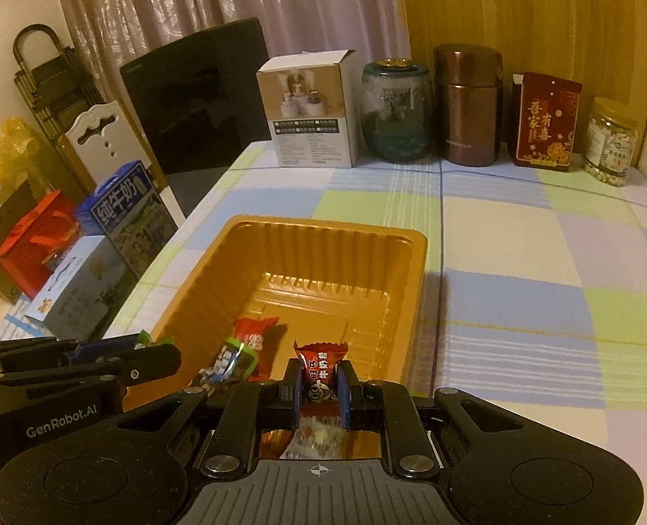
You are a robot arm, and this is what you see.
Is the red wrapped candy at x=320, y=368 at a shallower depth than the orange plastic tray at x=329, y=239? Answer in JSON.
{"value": true}
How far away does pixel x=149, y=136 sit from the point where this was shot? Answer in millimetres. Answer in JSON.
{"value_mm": 810}
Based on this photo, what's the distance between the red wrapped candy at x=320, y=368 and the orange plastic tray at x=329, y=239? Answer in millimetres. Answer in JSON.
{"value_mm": 210}
